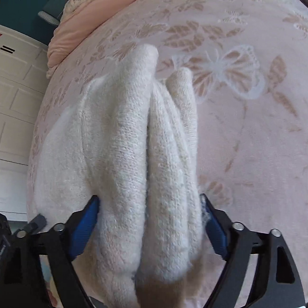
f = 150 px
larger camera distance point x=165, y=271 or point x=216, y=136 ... point x=216, y=136
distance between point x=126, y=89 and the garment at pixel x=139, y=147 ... 45 mm
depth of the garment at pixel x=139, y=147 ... 95 mm
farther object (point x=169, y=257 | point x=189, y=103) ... point x=189, y=103
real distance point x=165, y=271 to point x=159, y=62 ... 237 mm
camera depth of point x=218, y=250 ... 66 mm
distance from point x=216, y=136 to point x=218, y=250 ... 92 mm
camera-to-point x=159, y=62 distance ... 184 mm
